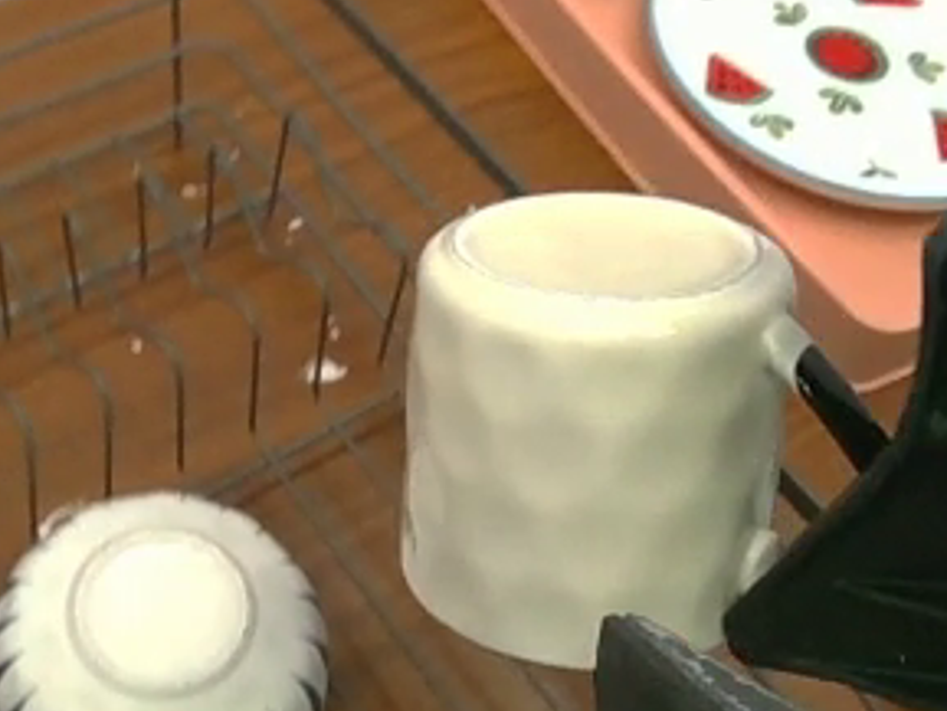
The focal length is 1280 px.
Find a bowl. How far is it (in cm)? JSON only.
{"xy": [162, 666], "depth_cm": 37.4}
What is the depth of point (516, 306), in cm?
25.9
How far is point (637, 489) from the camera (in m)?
0.27
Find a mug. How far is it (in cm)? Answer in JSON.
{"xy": [598, 424], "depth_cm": 26.0}
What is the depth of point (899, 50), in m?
0.62
